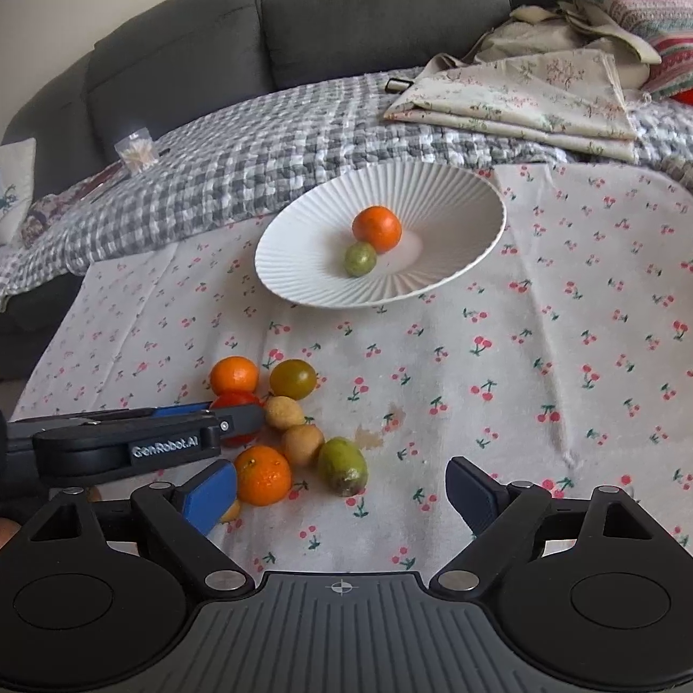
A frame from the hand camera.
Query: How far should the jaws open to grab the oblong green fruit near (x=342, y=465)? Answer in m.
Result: 0.027 metres
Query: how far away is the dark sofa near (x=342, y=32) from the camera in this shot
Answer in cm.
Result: 63.3 centimetres
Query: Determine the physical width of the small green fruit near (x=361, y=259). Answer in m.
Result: 0.029 metres
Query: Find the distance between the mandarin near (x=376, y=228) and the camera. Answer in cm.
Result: 32.2 centimetres
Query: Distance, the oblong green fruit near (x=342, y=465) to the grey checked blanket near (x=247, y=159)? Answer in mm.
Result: 428 millimetres
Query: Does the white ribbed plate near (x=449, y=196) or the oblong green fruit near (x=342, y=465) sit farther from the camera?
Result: the white ribbed plate
